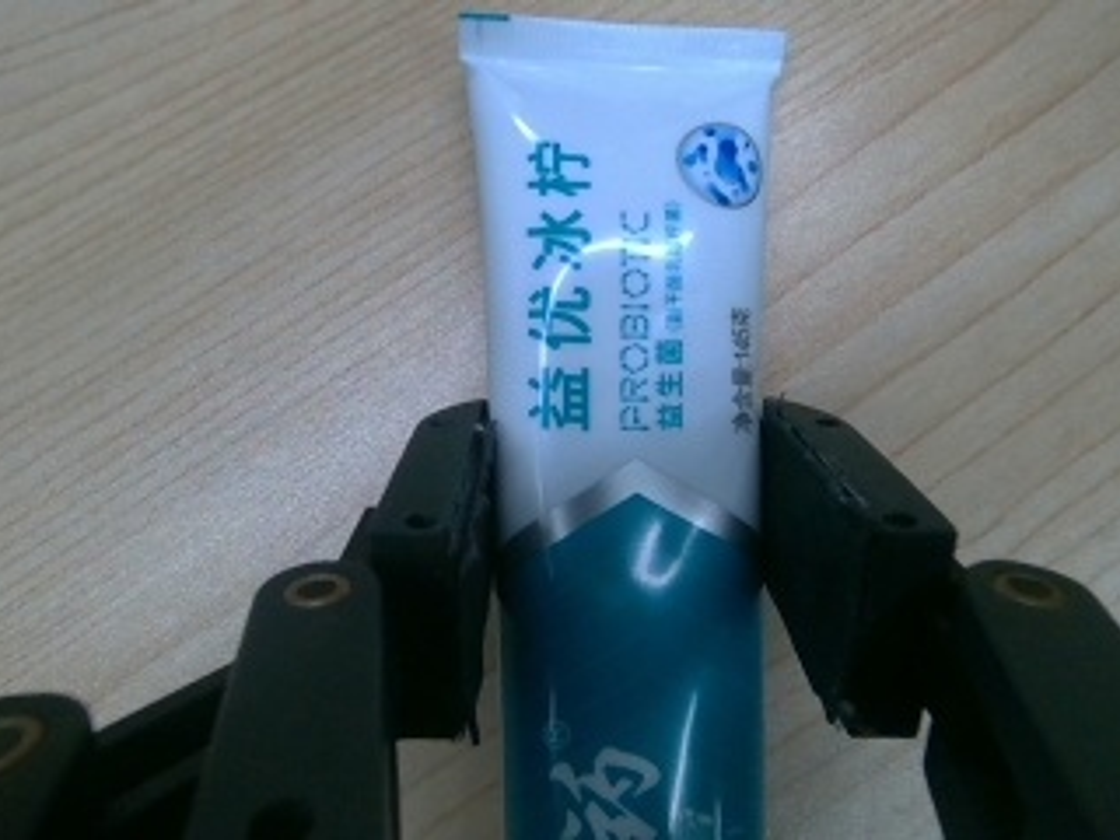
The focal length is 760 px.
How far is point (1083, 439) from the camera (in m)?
0.111
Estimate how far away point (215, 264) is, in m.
0.115
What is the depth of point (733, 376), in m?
0.084
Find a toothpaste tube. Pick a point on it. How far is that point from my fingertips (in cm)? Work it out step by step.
Where the fingertips would meet: pixel (614, 470), depth ≈ 11.4 cm
Toothpaste tube: pixel (617, 106), depth ≈ 10.1 cm
Forward = object depth − fingertip depth = 10.1 − 11.4 = -1.3 cm
Right of the fingertips ≈ -0.1 cm
Down from the fingertips ≈ -4.9 cm
Straight-line distance = √(forward² + right² + down²) = √((-1.3)² + (-0.1)² + (-4.9)²) = 5.1 cm
